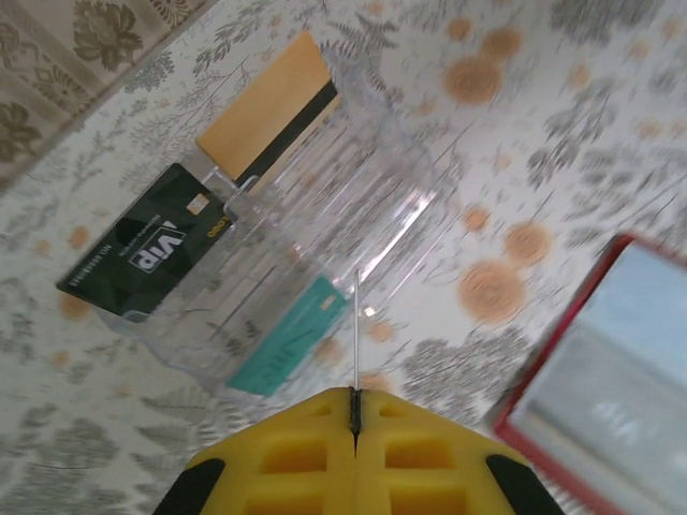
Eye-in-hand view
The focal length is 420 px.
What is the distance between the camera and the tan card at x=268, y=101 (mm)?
234 mm
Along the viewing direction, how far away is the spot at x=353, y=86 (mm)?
355 mm
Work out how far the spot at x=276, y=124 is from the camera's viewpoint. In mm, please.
244 mm
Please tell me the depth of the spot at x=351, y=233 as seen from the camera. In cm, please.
31.2 cm
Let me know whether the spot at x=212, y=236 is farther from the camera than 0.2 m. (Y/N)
Y
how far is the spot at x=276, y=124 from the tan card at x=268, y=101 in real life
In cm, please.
1.4 cm
